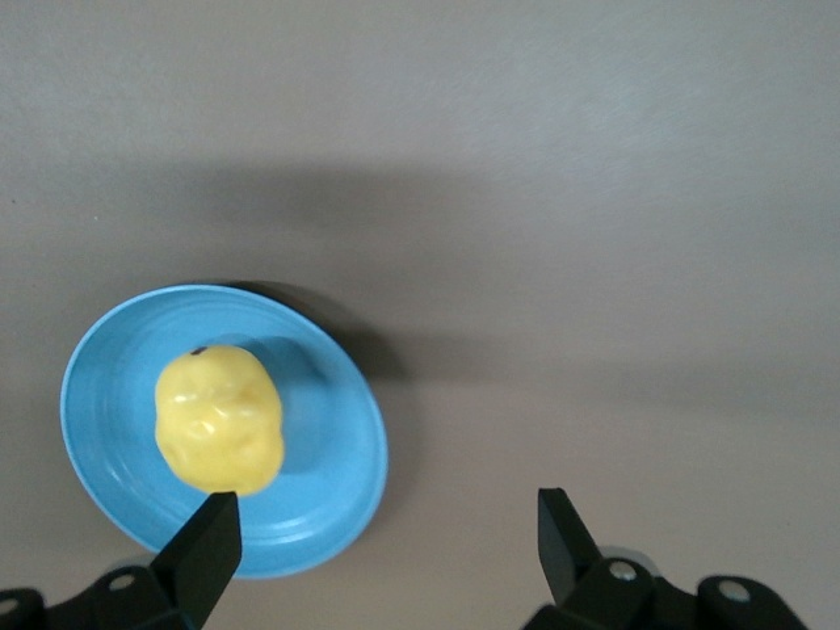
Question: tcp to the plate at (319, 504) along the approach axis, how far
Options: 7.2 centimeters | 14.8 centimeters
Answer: 14.8 centimeters

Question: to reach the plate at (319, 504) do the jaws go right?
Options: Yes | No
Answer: No

